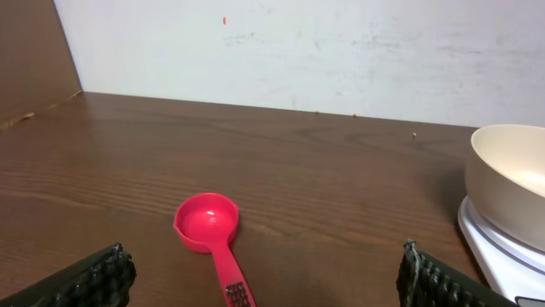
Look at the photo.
Lining up with the scale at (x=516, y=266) — what's the left/right and up/down move for the gripper, in cm? Use a full sentence.
To point right at the scale, I need to shift 23 cm to the right and 13 cm down.
How far ahead, along the approach direction, is the scale from the gripper fingers, in cm? Use a full sentence.
Depth-wise, along the approach, the scale lies in front of the fingers by 13 cm.
Horizontally speaking, is the scoop at (x=207, y=214) right of the tool tip?
nope
side-to-side offset of the bowl at (x=511, y=157) from fingertips
Give it in cm. Use a full sentence.
In the left-right direction, the bowl at (x=511, y=157) is displaced from the claw by 29 cm to the right.
